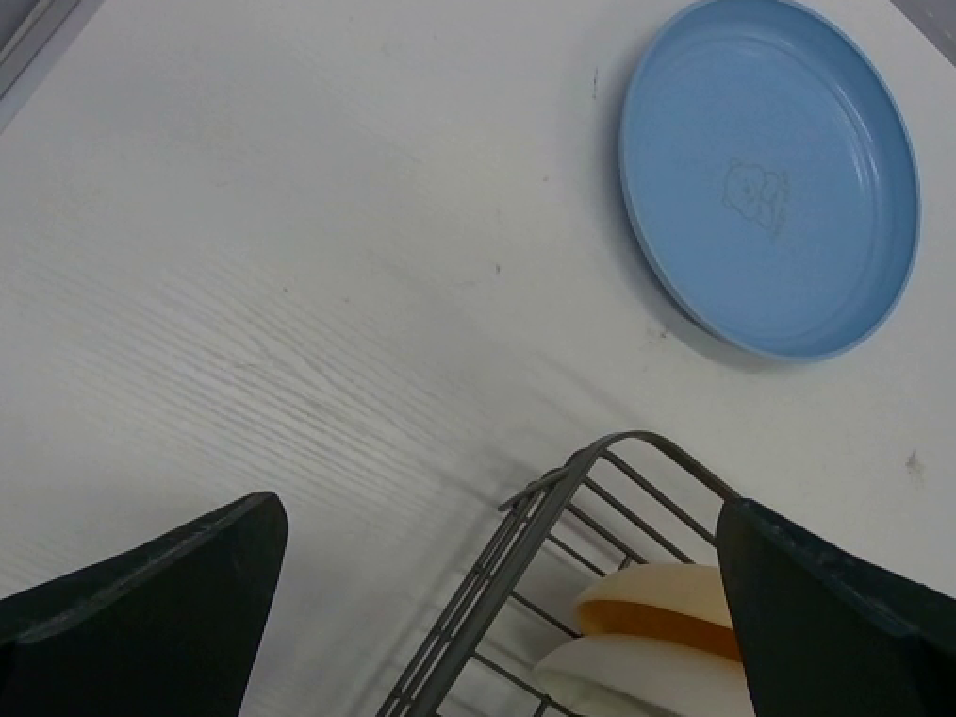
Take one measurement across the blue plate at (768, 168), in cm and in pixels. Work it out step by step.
Real span ≈ 20.0 cm
Opposite edges: (695, 4), (842, 349)
Span in the image = sqrt((842 - 695)^2 + (349 - 4)^2) = 375 px
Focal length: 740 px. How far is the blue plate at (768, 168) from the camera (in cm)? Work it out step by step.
Distance = focal length * real span / span in the image = 740 * 20.0 / 375 = 39.5 cm
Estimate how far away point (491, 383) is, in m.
0.35
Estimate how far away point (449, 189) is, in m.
0.35
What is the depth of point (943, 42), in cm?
49.6
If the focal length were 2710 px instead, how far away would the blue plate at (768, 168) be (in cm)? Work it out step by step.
Distance = focal length * real span / span in the image = 2710 * 20.0 / 375 = 144.5 cm
